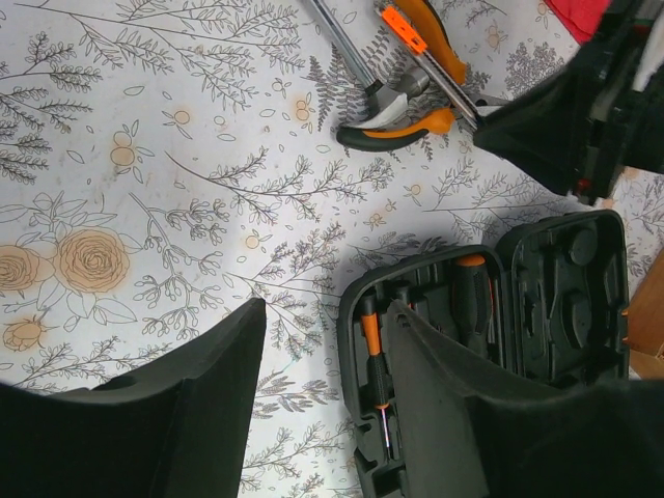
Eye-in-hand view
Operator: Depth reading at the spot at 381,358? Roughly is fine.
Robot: 30 cm
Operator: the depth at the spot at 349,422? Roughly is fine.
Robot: 33 cm
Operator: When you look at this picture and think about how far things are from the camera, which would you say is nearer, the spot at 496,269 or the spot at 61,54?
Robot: The spot at 61,54
